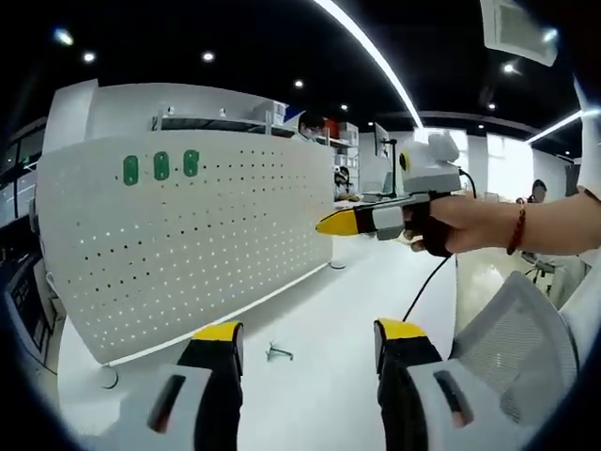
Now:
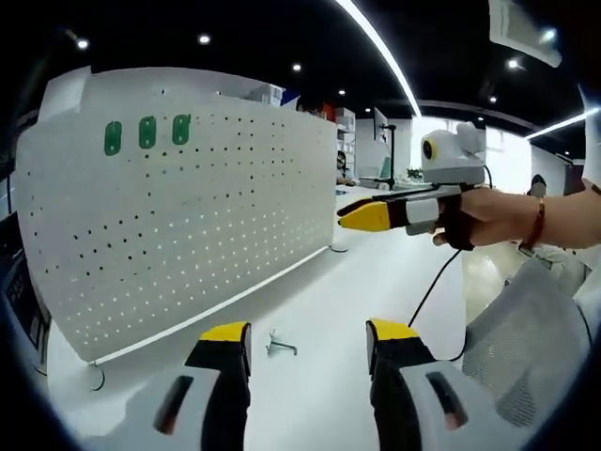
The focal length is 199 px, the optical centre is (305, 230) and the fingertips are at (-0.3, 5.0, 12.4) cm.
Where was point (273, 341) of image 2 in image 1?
[272, 347]
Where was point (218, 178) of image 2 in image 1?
[224, 206]
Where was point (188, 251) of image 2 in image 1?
[198, 269]
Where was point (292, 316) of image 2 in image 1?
[291, 326]
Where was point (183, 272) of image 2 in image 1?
[193, 288]
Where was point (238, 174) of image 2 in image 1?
[243, 201]
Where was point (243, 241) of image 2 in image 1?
[247, 260]
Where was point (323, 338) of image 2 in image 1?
[318, 346]
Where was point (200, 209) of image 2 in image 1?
[208, 233]
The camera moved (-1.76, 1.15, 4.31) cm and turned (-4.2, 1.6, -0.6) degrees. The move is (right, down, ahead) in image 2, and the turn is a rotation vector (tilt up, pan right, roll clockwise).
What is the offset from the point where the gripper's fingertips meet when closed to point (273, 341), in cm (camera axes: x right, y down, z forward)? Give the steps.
Match in image 1: (272, 347)
Lens distortion: too large to triangulate
Depth by eye: about 27.4 cm
Right of the camera: about -5.0 cm
Down from the camera: about 17.4 cm
From the fingertips = (right, down, depth) - fingertips = (-5.0, 17.4, 27.4) - (-0.3, 5.0, 12.4) = (-4.7, 12.4, 15.0) cm
Would closing now pinch that exact spot? no
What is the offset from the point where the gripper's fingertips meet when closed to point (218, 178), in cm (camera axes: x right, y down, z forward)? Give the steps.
Match in image 1: (224, 206)
Lens distortion: too large to triangulate
Depth by eye: about 28.6 cm
Right of the camera: about -13.8 cm
Down from the camera: about -8.1 cm
From the fingertips = (right, down, depth) - fingertips = (-13.8, -8.1, 28.6) - (-0.3, 5.0, 12.4) = (-13.5, -13.1, 16.2) cm
Would closing now pinch that exact spot? no
